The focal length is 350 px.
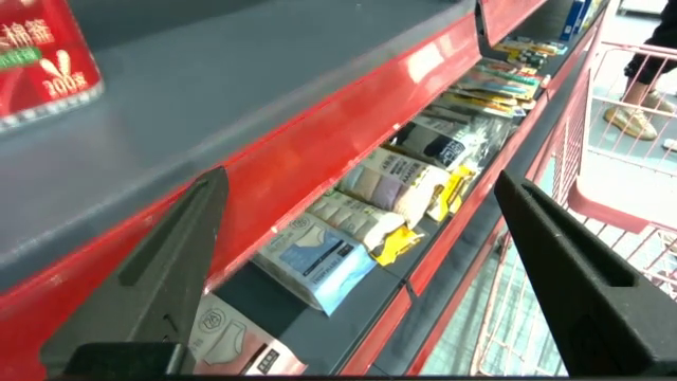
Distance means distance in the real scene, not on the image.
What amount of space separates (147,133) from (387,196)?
0.547 m

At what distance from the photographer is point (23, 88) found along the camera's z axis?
0.149 metres

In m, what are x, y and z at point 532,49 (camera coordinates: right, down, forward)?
(0.729, -0.540, 1.274)

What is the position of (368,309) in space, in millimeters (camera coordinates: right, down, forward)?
(53, 185, 559)

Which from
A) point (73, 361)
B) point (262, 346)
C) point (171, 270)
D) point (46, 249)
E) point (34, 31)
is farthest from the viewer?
point (262, 346)

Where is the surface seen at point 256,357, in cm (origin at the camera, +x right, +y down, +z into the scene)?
(-10.6, 21.7, 46.3)

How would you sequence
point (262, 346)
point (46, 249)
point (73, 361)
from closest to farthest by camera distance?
point (73, 361)
point (46, 249)
point (262, 346)

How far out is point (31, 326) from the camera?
111 millimetres

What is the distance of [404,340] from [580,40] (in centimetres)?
137.1

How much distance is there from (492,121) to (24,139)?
0.887 meters

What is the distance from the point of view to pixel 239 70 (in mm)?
199

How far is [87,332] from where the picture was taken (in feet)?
0.223

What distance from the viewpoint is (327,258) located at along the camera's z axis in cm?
57.0

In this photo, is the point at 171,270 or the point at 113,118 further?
the point at 113,118

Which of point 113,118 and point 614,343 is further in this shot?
point 113,118

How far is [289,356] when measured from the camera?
1.542 ft

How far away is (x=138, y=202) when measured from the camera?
0.431 feet

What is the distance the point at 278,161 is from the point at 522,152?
1060mm

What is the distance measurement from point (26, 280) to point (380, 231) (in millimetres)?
538

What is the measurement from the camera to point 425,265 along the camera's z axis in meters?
0.629

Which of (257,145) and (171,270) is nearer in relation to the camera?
(171,270)

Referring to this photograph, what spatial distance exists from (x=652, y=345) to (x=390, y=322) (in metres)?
0.538

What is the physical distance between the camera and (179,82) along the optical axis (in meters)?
0.190
